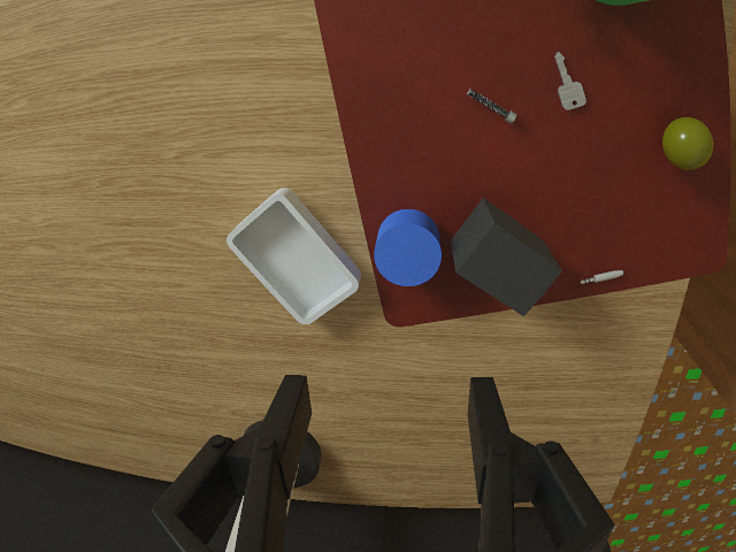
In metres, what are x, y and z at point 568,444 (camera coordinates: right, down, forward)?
(0.215, 0.184, 0.488)

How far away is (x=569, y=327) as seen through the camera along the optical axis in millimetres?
428

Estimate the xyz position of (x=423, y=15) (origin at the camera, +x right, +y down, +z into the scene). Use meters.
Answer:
(0.038, -0.192, 0.332)

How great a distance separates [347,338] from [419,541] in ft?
1.014

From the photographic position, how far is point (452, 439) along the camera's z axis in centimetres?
49.5

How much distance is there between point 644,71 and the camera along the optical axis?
327 mm

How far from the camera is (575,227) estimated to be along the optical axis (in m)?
0.388

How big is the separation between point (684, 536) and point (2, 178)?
88.68 inches

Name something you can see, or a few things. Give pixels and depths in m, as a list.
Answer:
- key [568, 87]: 0.338 m
- block [504, 258]: 0.338 m
- ball [688, 143]: 0.310 m
- tray [294, 257]: 0.420 m
- plug [603, 276]: 0.397 m
- cylinder [407, 247]: 0.370 m

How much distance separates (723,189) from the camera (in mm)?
357

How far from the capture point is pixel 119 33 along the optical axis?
353 mm

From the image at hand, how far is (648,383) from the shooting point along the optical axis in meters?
0.447

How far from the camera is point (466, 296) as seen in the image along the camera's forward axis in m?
0.424

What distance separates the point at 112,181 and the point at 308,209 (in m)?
0.188

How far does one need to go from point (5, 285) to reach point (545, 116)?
1.916 ft
